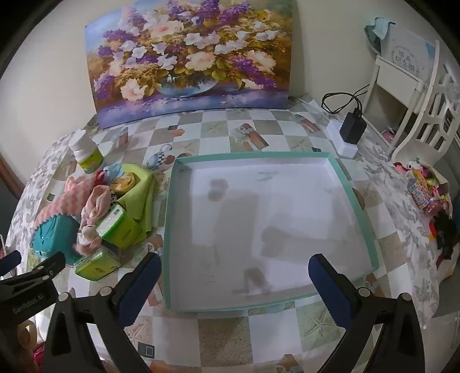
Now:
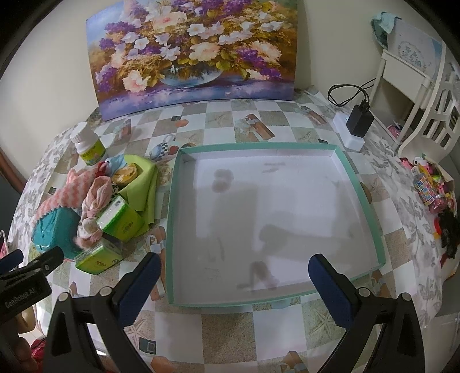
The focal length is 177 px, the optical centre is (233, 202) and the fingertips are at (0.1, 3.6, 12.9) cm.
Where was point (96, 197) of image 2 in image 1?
[96, 205]
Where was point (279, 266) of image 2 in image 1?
[273, 272]
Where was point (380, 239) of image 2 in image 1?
[374, 244]
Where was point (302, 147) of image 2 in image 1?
[295, 155]
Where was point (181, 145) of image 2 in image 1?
[178, 155]
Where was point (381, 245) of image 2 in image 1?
[375, 250]
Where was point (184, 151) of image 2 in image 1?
[180, 160]
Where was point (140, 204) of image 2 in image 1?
[138, 212]
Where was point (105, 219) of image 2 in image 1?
[105, 227]
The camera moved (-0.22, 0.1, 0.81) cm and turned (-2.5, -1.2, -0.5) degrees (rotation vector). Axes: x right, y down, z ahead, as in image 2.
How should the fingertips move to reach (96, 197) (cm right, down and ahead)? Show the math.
Match in image 1: (96, 205)
Lens distortion: too large to triangulate
Depth by eye ~ 17.9 cm
Right of the camera ~ -17.7 cm
Down from the camera ~ -0.6 cm
From the fingertips = (right, down, depth) - fingertips = (-17.7, -0.6, 17.9) - (0.1, 3.6, 12.9) = (-17.8, -4.2, 5.0) cm
If I closed now, would that point be between the fingertips? no
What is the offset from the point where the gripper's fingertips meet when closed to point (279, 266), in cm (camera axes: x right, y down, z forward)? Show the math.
Match in image 1: (273, 272)
Lens distortion: small
Without the rotation = (273, 272) rotated by (2.5, 1.2, 0.5) degrees = (276, 264)
Disparity in x = 276 - 279 = -3 px, too small to triangulate
Depth by eye ~ 21.1 cm
Right of the camera ~ 5.9 cm
Down from the camera ~ 8.2 cm
From the fingertips = (right, down, depth) - fingertips = (5.9, 8.2, 21.1) - (0.1, 3.6, 12.9) = (5.8, 4.6, 8.2) cm
If I closed now, would that point be between the fingertips? no
